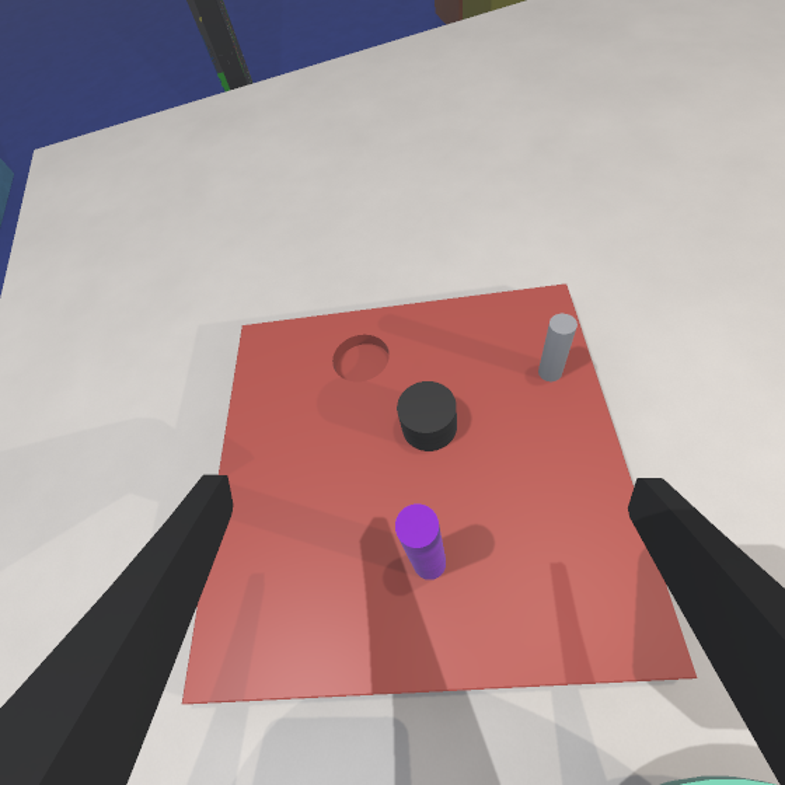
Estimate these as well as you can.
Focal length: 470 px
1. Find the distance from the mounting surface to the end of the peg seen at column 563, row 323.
Around 0.033 m
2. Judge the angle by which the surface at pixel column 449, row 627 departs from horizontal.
Around 0°
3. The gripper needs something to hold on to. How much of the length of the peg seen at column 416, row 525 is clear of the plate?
Around 0.049 m
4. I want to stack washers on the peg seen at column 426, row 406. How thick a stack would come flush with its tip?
Around 0.017 m
